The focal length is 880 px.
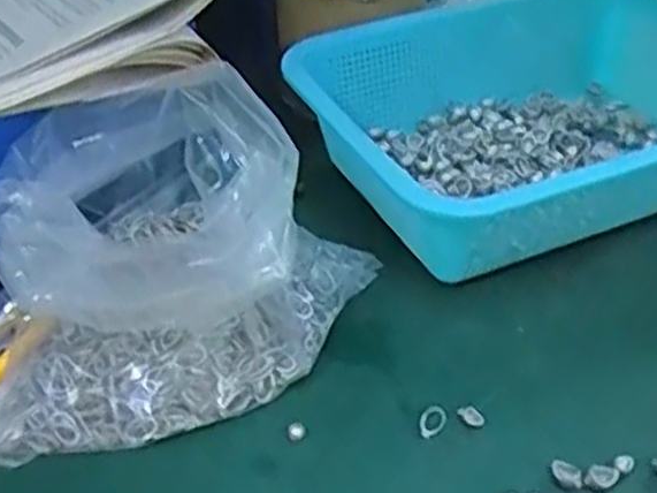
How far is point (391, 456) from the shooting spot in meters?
0.379

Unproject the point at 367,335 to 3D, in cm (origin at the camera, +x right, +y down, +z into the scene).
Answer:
(1.9, 4.4, 43.5)

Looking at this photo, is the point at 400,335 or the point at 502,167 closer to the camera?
the point at 400,335

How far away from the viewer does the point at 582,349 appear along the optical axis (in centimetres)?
43.5

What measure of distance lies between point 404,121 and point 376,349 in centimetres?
18.1

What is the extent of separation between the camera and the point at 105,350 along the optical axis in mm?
399

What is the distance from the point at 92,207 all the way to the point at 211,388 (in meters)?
0.127

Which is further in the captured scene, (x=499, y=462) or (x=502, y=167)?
(x=502, y=167)

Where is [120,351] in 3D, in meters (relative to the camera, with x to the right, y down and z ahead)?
(-0.093, 0.047, 0.397)

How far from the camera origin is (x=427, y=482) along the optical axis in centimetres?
36.9

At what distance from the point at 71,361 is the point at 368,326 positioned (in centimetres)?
14.2

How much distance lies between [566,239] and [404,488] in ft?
0.601

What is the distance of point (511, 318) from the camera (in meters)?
0.451

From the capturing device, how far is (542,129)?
1.822 feet

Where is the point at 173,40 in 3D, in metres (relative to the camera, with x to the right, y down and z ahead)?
(-0.079, -0.104, 0.447)

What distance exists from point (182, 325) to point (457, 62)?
0.284m

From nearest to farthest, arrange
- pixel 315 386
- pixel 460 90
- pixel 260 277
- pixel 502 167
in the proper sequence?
pixel 260 277 → pixel 315 386 → pixel 502 167 → pixel 460 90

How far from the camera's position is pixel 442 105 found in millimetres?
572

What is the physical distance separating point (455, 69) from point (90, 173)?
252 mm

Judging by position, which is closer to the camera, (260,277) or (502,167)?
(260,277)

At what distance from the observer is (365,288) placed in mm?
460

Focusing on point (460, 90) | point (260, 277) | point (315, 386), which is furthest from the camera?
point (460, 90)

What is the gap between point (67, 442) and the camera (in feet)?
1.261
